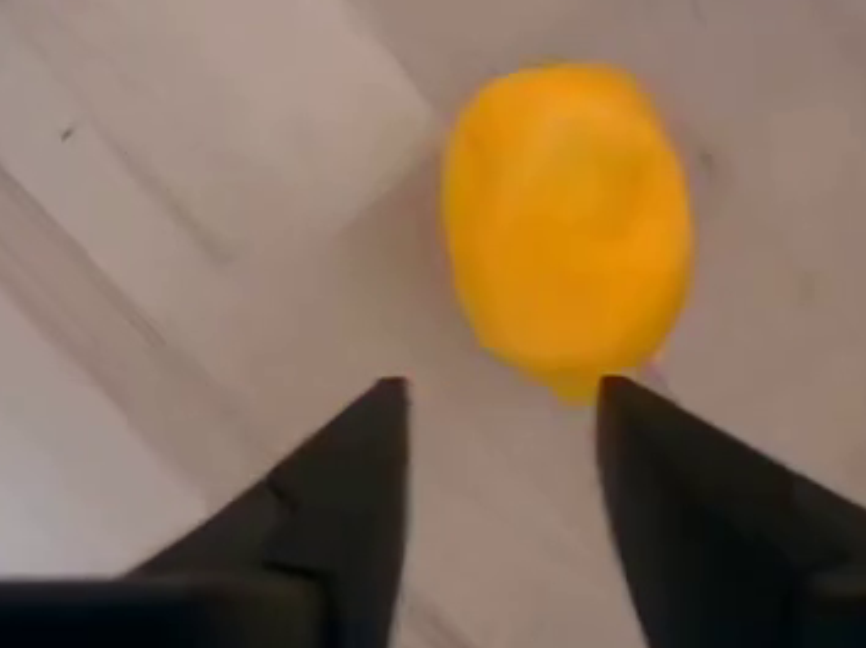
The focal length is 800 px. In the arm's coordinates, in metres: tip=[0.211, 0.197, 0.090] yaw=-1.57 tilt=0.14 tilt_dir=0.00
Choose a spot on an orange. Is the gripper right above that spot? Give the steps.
Orange: pixel (563, 196)
Spot straight below the gripper: (488, 305)
Offset right in the picture ≈ 0.015 m
Offset up in the picture ≈ 0.023 m
Picture right, in the arm's axes = (cos(yaw), sin(yaw)) = (cos(-1.57), sin(-1.57)) = (0.001, -1.000)
Picture up, in the arm's axes = (-sin(yaw), cos(yaw)) = (1.000, 0.001)
Move = offset right * picture right + offset up * picture up = 0.015 * (0.001, -1.000) + 0.023 * (1.000, 0.001) = (0.023, -0.015) m
Target = tip + move = (0.211, 0.197) + (0.023, -0.015) = (0.234, 0.182) m
Distance to move = sqrt(0.023^2 + (-0.015)^2) = 0.027 m
Lined up (within 0.02 m)? 0.027 >= 0.02, so no
